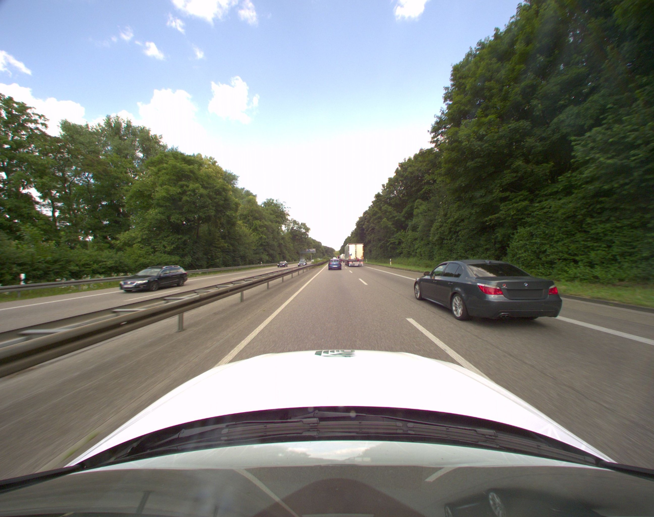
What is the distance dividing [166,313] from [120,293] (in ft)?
43.6

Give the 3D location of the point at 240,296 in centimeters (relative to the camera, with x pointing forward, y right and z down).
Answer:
(1214, -453, 193)

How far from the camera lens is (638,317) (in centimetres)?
579

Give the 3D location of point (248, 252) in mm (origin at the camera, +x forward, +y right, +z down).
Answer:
(48556, -16455, -819)

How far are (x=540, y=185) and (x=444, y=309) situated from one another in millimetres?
14752

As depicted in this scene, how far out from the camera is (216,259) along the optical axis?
3727 centimetres

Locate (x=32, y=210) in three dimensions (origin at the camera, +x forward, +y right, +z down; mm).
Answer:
(28326, -34564, -5344)

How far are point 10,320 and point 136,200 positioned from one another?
24.3 m

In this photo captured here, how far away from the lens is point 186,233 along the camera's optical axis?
3049cm

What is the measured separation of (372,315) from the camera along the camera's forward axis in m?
6.46

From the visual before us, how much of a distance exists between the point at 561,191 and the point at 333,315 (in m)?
15.0

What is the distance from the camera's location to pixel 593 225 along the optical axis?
1088 centimetres

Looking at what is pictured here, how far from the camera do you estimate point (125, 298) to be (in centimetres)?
1244

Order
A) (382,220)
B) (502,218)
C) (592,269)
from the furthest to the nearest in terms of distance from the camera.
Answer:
(382,220) > (502,218) > (592,269)

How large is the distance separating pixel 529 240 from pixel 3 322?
2301 cm

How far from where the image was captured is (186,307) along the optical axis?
5609 millimetres

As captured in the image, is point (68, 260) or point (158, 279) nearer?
point (158, 279)

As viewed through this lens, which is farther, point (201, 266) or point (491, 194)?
point (201, 266)

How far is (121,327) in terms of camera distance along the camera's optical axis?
390 centimetres

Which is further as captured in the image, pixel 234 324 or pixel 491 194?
pixel 491 194

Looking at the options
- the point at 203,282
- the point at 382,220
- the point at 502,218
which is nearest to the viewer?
the point at 502,218

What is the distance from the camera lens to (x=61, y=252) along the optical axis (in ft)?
56.0

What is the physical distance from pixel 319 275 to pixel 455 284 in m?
16.3
